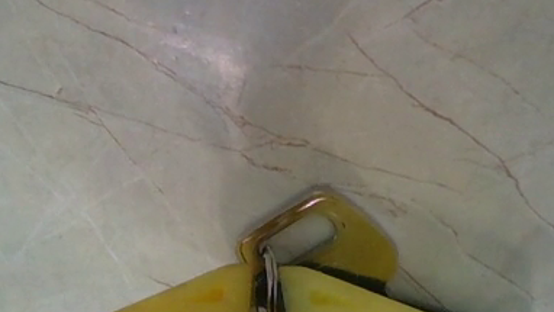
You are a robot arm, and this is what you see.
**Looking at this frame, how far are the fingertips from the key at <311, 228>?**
1.3 centimetres

